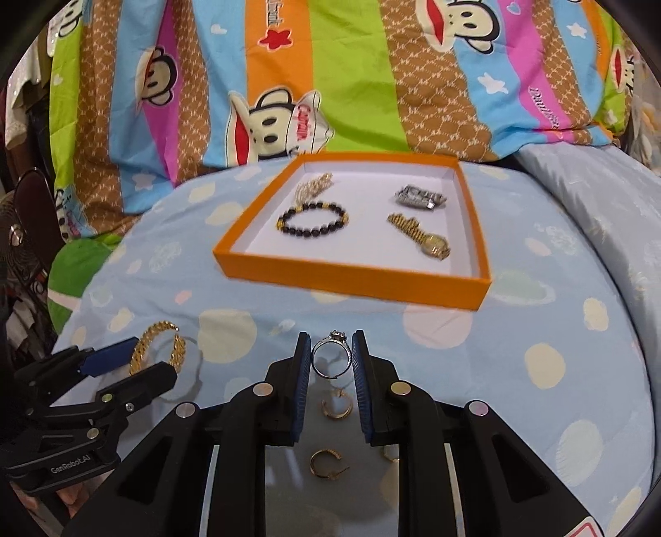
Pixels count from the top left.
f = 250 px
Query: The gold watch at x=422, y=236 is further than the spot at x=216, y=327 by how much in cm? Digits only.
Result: 3.2
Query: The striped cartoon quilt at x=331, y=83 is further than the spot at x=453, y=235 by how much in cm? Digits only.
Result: 15.3
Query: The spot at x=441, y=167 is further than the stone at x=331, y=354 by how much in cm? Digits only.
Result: 12.6
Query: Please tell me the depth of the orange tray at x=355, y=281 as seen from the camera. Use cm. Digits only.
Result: 17.0
